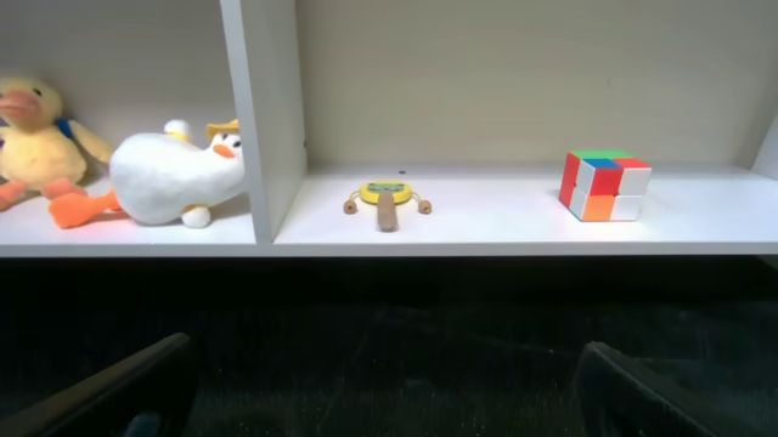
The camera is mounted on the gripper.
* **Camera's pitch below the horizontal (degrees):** 28°
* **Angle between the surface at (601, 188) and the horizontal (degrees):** 90°
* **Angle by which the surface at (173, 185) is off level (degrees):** 76°
